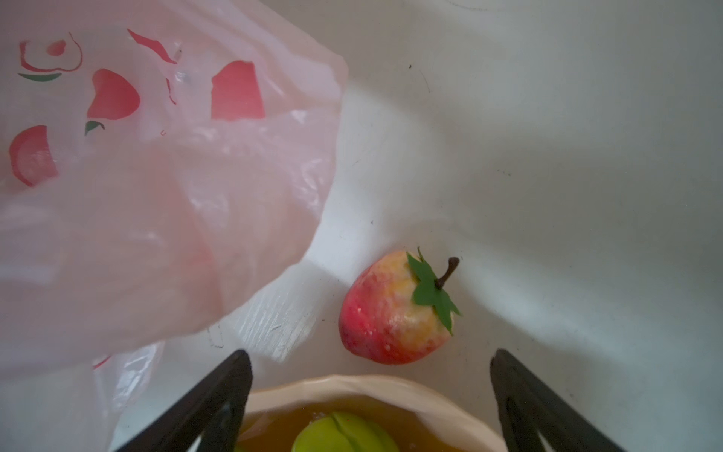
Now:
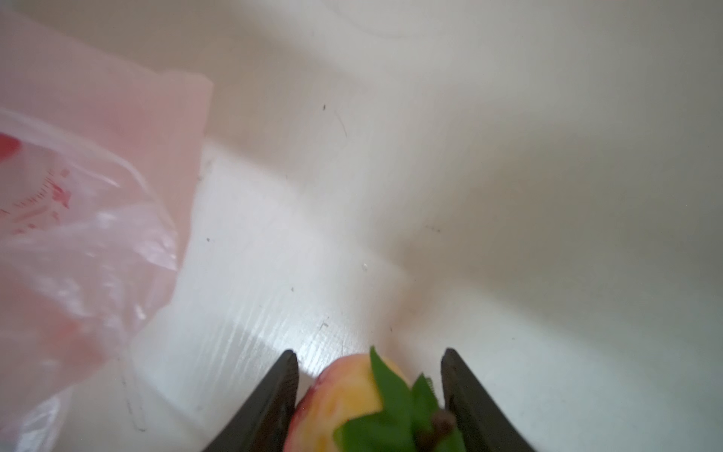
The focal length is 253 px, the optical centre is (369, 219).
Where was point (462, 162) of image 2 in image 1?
[532, 116]
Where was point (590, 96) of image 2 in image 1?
[646, 65]
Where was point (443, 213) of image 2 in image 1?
[513, 159]
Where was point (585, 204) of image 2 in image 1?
[638, 154]
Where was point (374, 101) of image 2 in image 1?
[455, 62]
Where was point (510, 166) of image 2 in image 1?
[574, 121]
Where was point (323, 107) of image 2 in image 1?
[409, 66]
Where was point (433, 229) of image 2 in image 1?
[504, 172]
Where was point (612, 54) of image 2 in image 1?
[665, 31]
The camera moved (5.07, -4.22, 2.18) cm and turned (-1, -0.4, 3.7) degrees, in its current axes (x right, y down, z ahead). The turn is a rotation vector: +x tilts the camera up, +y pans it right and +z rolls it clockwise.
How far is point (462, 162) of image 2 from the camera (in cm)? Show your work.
In image 1: (532, 116)
Lens distortion: small
Without the rotation = (532, 116) rotated by (1, 0.4, -3.7) degrees = (529, 100)
Disparity in x = 529 - 462 = 67 px
Pixels from centre = 529 - 369 = 160 px
Depth = (focal length * move right - pixels from centre * move ahead) / disparity = (253 * 5.07 - 160 * 2.18) / 67 = (1282.71 - 348.8) / 67 = 933.91 / 67 = 13.9 cm
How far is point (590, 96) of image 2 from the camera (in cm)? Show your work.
In image 1: (646, 65)
Lens distortion: small, but non-square pixels can throw off triangulation
Depth by eye ~ 12.7 cm
